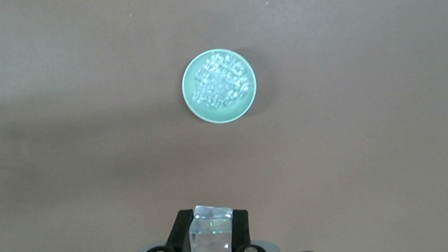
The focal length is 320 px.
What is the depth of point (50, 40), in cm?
62.2
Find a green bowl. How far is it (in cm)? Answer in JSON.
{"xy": [223, 114], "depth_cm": 60.1}
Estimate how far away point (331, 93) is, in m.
0.617
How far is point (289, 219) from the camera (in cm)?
67.1
